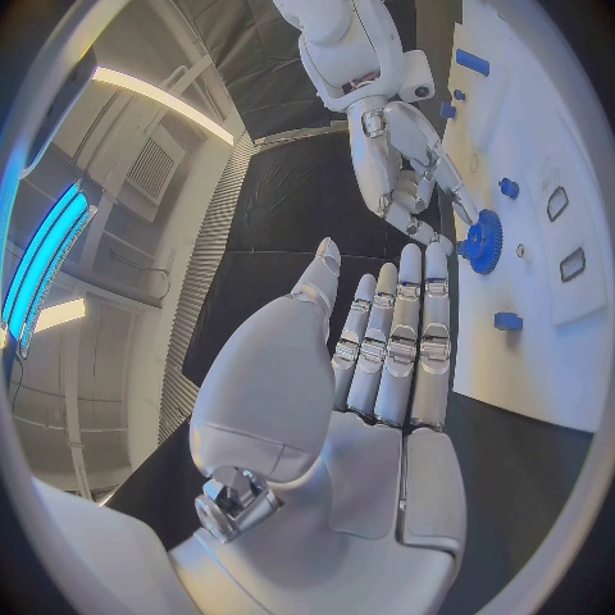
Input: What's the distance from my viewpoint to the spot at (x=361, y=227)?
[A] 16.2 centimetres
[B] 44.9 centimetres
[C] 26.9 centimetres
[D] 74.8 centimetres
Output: D
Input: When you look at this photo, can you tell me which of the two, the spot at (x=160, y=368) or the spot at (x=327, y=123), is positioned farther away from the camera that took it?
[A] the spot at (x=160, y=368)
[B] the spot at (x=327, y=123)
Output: A
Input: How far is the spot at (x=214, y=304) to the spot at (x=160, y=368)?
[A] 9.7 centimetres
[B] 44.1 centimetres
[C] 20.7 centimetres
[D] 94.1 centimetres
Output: D
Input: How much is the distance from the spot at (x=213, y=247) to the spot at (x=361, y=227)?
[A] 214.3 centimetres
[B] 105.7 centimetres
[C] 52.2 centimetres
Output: B
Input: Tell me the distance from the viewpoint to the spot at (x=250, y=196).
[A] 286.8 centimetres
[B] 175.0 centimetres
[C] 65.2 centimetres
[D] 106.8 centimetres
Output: D
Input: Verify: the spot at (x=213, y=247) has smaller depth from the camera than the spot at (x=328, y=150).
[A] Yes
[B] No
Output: B
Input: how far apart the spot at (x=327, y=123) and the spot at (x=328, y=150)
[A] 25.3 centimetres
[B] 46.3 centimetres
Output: A
